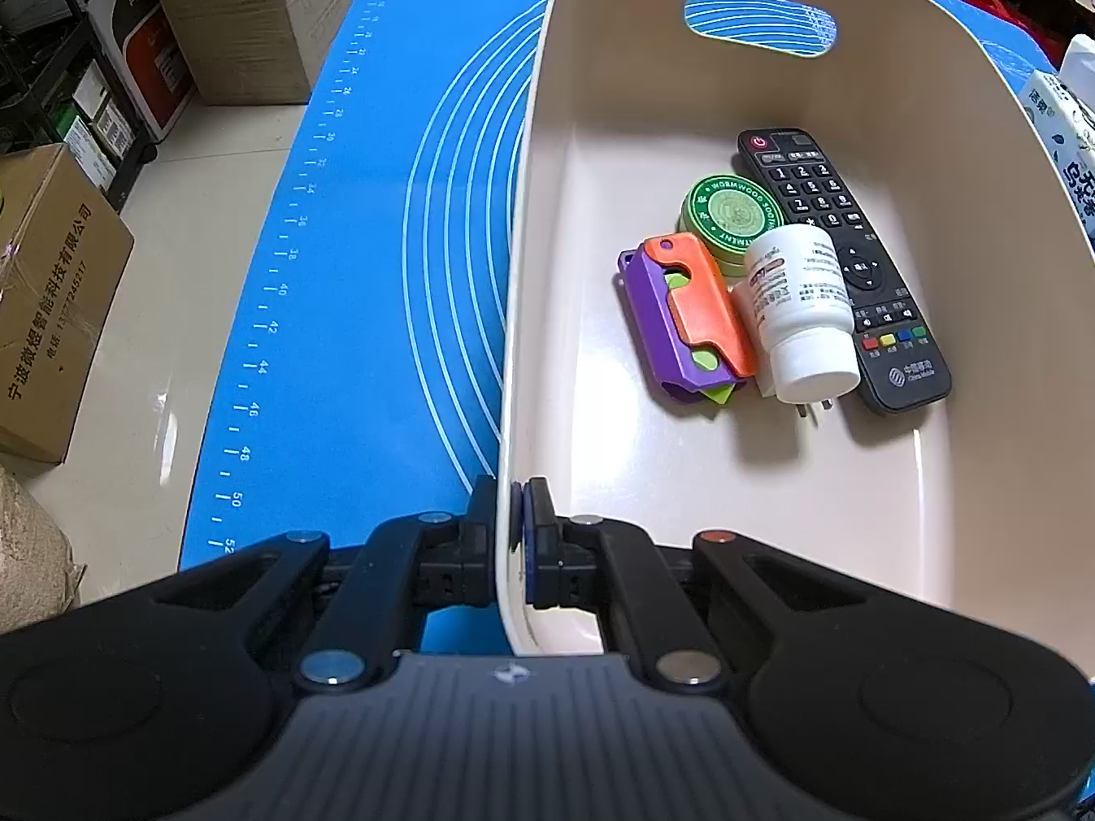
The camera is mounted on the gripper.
1. Counting pixel columns from the left edge, does the black remote come after the middle column?
Yes
2. If the image were rotated 180 degrees in its own plane, which side of the orange-and-purple toy would the black remote be on, right or left?
Left
3. Which way does the beige bin located at (1001,502) travel if it's shoved outward, away from the photo's middle, right or left?
Right
